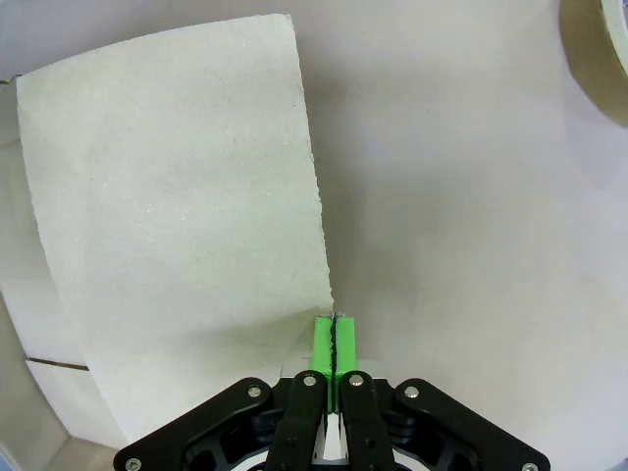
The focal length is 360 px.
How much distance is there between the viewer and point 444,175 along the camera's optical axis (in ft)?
0.631

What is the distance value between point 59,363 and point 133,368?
0.232m

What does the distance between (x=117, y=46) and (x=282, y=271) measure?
10.7cm

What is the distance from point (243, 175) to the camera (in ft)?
0.402

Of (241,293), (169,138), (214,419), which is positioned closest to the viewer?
(214,419)

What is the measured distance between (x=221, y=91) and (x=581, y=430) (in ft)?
1.295

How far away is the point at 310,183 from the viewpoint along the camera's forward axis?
12.6 centimetres

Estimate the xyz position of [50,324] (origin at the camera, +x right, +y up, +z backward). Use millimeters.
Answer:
(-251, -76, -264)

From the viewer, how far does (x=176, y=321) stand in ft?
0.451

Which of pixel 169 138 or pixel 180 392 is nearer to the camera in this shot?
pixel 169 138

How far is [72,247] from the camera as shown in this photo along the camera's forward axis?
123 millimetres

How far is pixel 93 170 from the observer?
0.114 meters

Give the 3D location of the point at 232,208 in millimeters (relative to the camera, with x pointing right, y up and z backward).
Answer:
(-30, 13, -126)

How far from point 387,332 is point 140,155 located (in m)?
0.180

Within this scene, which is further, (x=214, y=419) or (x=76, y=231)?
(x=76, y=231)

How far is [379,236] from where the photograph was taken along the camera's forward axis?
0.680 feet

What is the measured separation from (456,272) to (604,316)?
0.142 meters

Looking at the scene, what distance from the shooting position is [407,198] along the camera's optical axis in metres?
0.199

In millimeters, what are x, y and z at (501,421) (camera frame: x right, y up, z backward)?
(156, -148, -241)

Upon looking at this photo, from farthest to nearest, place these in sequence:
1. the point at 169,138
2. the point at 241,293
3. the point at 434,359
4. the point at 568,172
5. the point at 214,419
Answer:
the point at 434,359 → the point at 568,172 → the point at 241,293 → the point at 169,138 → the point at 214,419

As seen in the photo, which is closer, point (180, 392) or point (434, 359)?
point (180, 392)

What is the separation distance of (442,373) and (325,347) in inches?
5.89

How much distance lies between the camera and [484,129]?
0.182 metres
